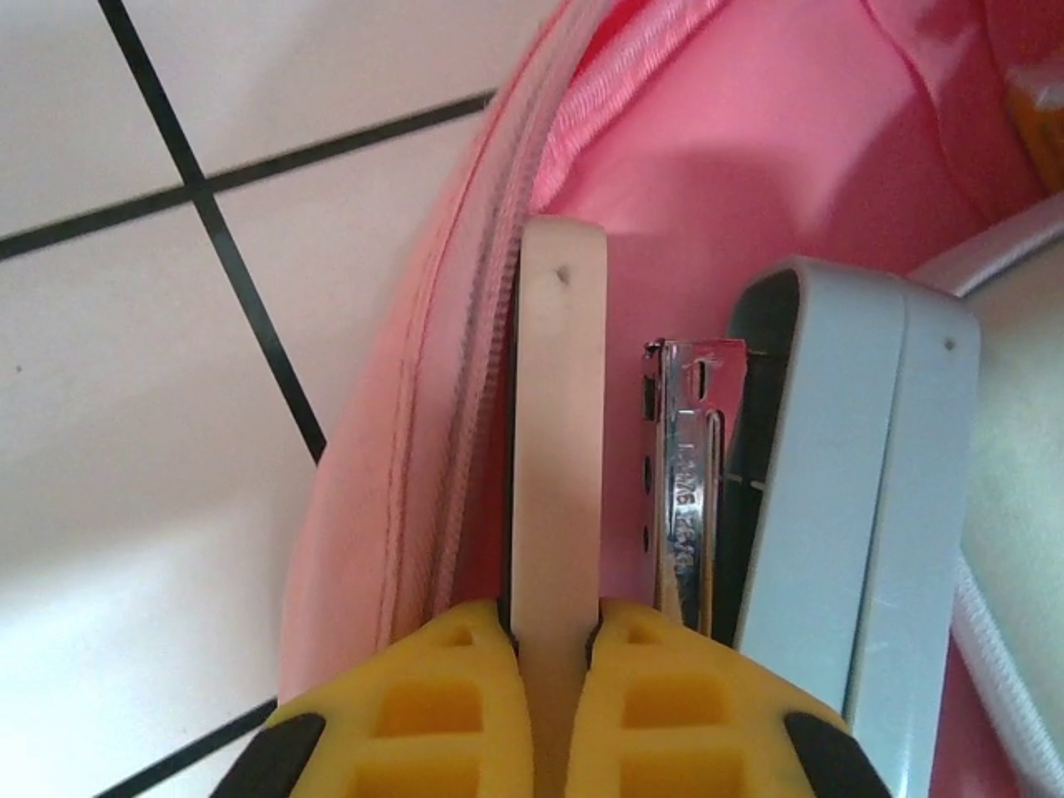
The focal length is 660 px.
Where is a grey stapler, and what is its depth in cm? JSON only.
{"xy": [848, 497], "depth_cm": 9.9}
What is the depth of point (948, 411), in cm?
10.3
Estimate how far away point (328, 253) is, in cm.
13.5
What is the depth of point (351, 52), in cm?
13.7
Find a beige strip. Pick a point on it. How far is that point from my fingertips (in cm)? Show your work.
Where the fingertips would meet: pixel (538, 642), depth ≈ 9.4 cm
Beige strip: pixel (562, 434), depth ≈ 8.2 cm
Forward = object depth - fingertip depth = 8.2 - 9.4 = -1.2 cm
Right of the fingertips ≈ 0.3 cm
Down from the fingertips ≈ -3.0 cm
Straight-line distance = √(forward² + right² + down²) = √((-1.2)² + 0.3² + (-3.0)²) = 3.2 cm
